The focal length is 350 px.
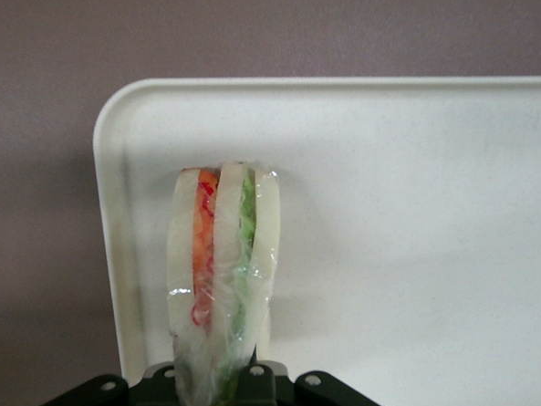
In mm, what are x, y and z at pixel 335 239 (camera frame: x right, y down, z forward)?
(38, 21, 207)

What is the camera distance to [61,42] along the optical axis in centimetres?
18.3

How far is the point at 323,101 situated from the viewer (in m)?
0.190

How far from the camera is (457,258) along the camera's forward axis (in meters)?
0.210

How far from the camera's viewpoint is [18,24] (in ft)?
0.593

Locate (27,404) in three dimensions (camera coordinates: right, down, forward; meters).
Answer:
(-0.159, 0.132, 0.230)

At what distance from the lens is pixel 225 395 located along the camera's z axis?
0.112 metres

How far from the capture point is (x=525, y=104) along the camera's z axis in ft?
0.625

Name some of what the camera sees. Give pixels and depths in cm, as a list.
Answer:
- sandwich (222, 275): 13.7 cm
- tray (414, 219): 20.4 cm

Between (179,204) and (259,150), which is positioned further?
(259,150)

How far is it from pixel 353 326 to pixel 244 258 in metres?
0.111

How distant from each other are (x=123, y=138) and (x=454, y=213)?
19.1 centimetres

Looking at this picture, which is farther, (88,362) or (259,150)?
(88,362)

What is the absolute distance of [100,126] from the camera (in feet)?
0.598

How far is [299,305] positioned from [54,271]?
0.149 metres

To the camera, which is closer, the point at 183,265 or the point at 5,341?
the point at 183,265

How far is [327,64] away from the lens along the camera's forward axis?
0.613 ft

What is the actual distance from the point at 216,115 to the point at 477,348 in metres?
0.216
